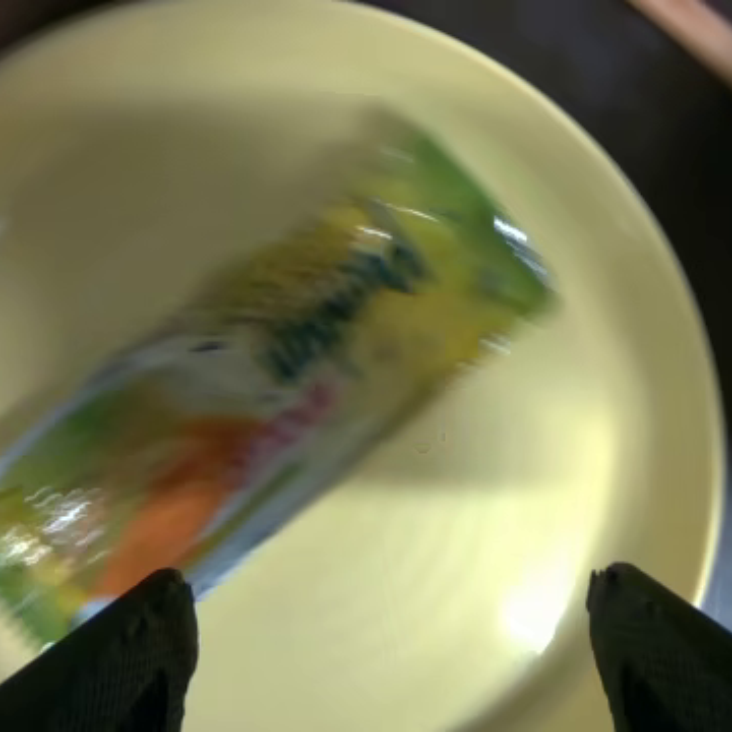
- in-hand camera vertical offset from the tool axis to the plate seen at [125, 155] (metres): up: 0.051
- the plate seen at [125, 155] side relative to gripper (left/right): left
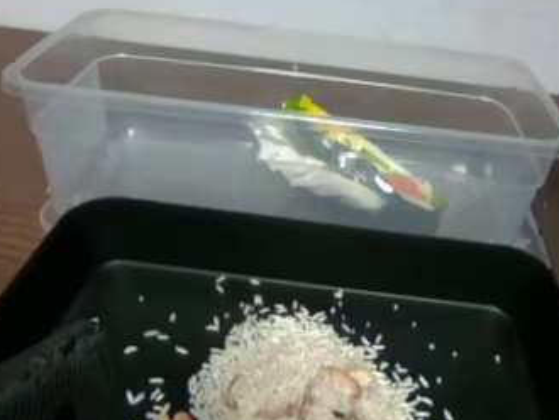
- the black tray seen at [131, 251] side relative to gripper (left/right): left
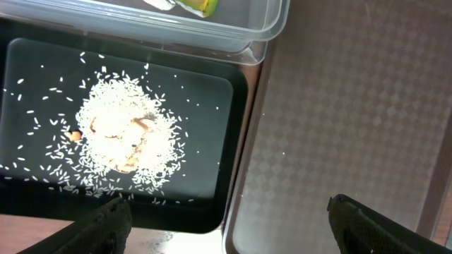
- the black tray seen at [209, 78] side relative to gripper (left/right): left
